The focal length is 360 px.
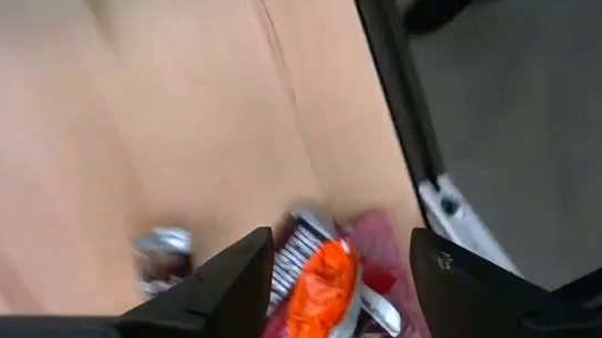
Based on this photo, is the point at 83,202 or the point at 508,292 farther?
the point at 83,202

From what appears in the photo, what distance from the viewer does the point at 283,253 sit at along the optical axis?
0.632 feet

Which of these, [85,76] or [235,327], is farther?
[85,76]

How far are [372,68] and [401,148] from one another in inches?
1.92

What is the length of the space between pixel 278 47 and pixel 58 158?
0.123 meters

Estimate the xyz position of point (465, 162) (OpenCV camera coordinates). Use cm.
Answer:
(10.0, -0.4, 21.6)

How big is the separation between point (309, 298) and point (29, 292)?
145mm

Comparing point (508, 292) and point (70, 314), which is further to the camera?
point (70, 314)

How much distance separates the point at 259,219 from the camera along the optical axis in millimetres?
201

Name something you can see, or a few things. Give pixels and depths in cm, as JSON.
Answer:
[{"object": "bright red-orange packet", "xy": [322, 298], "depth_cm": 18.0}]

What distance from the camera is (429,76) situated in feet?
0.673

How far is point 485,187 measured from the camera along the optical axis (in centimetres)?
22.2

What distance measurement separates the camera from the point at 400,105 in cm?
20.4

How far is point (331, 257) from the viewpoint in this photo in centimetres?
18.1

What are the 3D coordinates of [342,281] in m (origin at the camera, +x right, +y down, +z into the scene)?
(0.021, 0.056, 0.178)

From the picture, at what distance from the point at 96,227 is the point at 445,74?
8.20 inches

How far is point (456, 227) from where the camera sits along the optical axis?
0.204 m

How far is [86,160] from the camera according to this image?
18.4 cm
